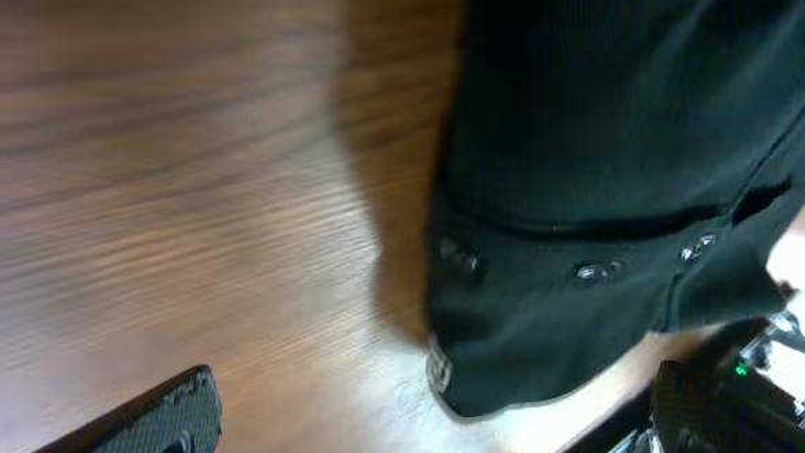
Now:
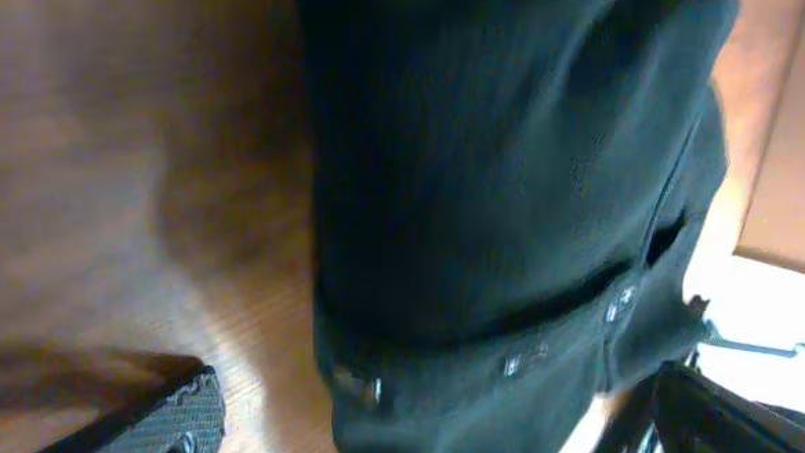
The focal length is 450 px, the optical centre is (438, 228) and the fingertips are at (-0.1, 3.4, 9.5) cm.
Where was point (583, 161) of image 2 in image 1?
[688, 105]
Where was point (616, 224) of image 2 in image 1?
[708, 172]
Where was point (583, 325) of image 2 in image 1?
[656, 256]
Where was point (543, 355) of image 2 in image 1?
[614, 272]
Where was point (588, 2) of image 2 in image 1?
out of view
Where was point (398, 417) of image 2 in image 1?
[484, 288]
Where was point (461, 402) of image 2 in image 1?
[536, 292]
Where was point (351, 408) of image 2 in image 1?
[448, 274]
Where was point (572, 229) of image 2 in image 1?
[665, 166]
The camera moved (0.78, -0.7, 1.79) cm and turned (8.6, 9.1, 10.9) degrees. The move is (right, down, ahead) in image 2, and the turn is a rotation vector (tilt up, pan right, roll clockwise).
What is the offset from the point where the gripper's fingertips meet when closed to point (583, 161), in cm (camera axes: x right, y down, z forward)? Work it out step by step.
In image 1: (688, 105)
Lens distortion: small, but the parallax is too slight for a reliable depth
Estimated depth ≈ 9.7 cm
Right of the camera = (x - centre x) * depth / focal length = (583 - 438) * 9.7 / 450 = 3.1 cm
Down from the camera = (y - centre y) * depth / focal length = (161 - 228) * 9.7 / 450 = -1.4 cm
Offset = (right, down, depth) - fingertips = (3.1, -1.4, 9.7) - (-0.1, 3.4, 9.5) = (3.2, -4.8, 0.2) cm
If I closed now, would that point be between the fingertips? no
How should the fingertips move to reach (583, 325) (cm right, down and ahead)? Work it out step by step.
In image 1: (656, 256)
Lens distortion: small
Without the rotation = (656, 256) rotated by (-8.6, -9.1, -10.9) degrees = (583, 287)
Disparity in y = 287 - 325 = -38 px
Pixels from centre = 287 - 228 = 59 px
Depth = (focal length * move down - pixels from centre * move ahead) / disparity = (450 * (-0.7) - 59 * 1.79) / (-38) = (-315 - 105.61) / (-38) = -420.61 / (-38) = 11.1 cm
Right of the camera = (x - centre x) * depth / focal length = (583 - 438) * 11.1 / 450 = 3.6 cm
Down from the camera = (y - centre y) * depth / focal length = (325 - 228) * 11.1 / 450 = 2.4 cm
Offset = (right, down, depth) - fingertips = (3.6, 2.4, 11.1) - (-0.1, 3.4, 9.5) = (3.7, -1.0, 1.6) cm
If I closed now, would that point be between the fingertips? no
